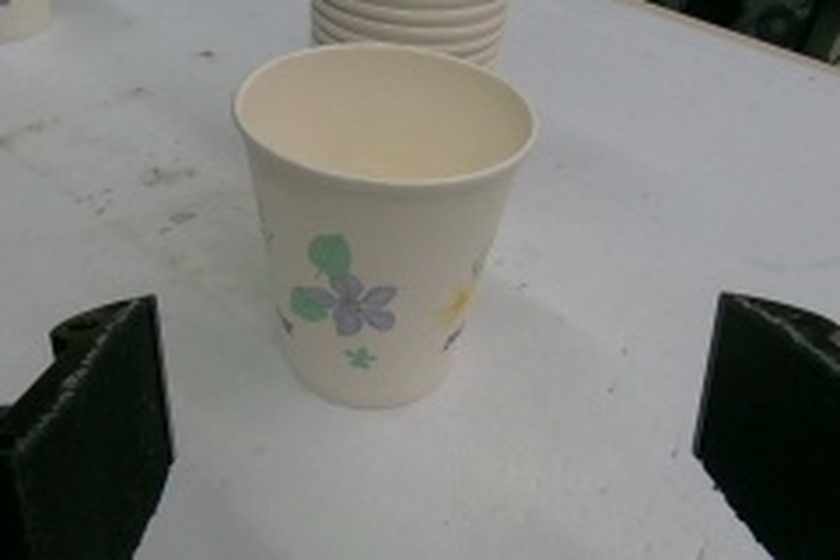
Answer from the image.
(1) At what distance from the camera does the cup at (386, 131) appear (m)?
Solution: 0.215 m
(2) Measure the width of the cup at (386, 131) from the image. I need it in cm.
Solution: 5.9 cm
